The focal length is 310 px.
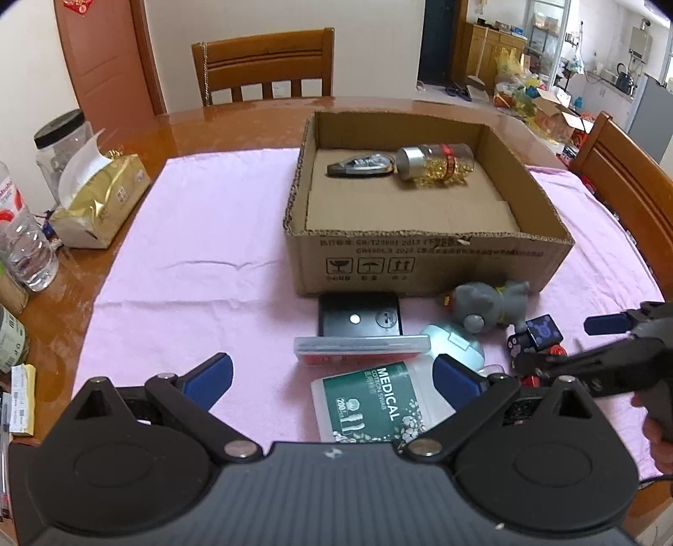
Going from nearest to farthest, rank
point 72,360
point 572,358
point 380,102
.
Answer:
1. point 572,358
2. point 72,360
3. point 380,102

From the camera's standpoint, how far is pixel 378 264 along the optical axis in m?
0.24

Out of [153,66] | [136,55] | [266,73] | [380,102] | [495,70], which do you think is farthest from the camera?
[495,70]

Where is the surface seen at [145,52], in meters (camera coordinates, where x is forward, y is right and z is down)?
(1.337, -1.213, -1.495)

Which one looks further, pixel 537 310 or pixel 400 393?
pixel 537 310

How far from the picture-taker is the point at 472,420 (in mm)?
68

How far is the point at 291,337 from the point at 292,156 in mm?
279

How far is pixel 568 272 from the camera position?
293 mm

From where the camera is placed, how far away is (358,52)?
1.62 m

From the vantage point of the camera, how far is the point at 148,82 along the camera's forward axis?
152.0cm

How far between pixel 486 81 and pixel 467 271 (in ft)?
12.86

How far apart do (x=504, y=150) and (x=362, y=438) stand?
368 millimetres

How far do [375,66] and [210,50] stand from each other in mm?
1485

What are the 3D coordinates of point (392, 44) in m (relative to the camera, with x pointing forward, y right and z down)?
(1.562, 0.386, -1.540)

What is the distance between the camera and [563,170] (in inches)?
16.86

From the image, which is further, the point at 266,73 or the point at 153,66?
the point at 153,66

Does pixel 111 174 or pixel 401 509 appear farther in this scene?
pixel 111 174

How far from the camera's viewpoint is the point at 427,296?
273mm

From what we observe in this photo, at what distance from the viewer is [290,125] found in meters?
0.49

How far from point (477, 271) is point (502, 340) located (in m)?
0.07

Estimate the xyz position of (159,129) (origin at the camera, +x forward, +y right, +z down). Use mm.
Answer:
(517, -356, -316)

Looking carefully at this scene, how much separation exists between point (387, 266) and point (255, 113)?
46.4 cm

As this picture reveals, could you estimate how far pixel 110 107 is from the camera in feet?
3.98
